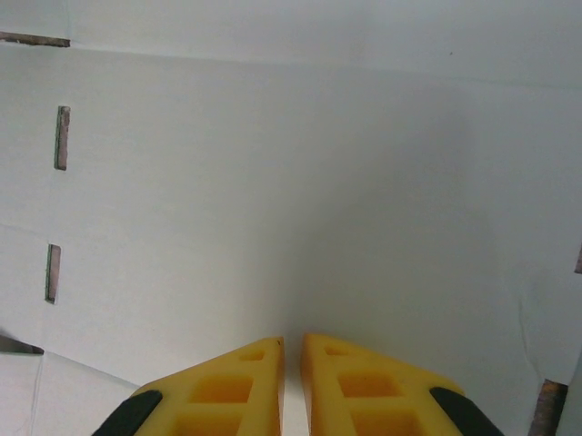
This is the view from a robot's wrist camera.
Operator: what is distance of the spot at pixel 433,325 to the camera
Answer in inches. No need to be exact.
Robot: The spot at pixel 433,325 is at a depth of 3 inches.
Operator: what is distance of the spot at pixel 122,156 to the camera
Answer in inches. No need to be exact.
Robot: The spot at pixel 122,156 is at a depth of 4 inches.
Operator: what is distance of the spot at pixel 418,151 to the camera
Answer in inches. No need to be exact.
Robot: The spot at pixel 418,151 is at a depth of 3 inches.
Operator: what is distance of the spot at pixel 505,351 to the camera
Answer in inches. No need to be exact.
Robot: The spot at pixel 505,351 is at a depth of 3 inches.
Operator: what is distance of the spot at pixel 306,361 to the camera
Answer in inches. No need to be exact.
Robot: The spot at pixel 306,361 is at a depth of 3 inches.
Operator: what is distance of the spot at pixel 33,252 to the camera
Answer in inches. No need to be exact.
Robot: The spot at pixel 33,252 is at a depth of 5 inches.
Operator: Give me the depth of the spot at pixel 408,33. Answer in inches. No need to be exact.
Robot: The spot at pixel 408,33 is at a depth of 3 inches.
Operator: What is the Euclidean distance between the spot at pixel 408,33 and the spot at pixel 433,325? Answer in inches. No need to be exact.
Robot: The real-world distance between the spot at pixel 408,33 and the spot at pixel 433,325 is approximately 3 inches.
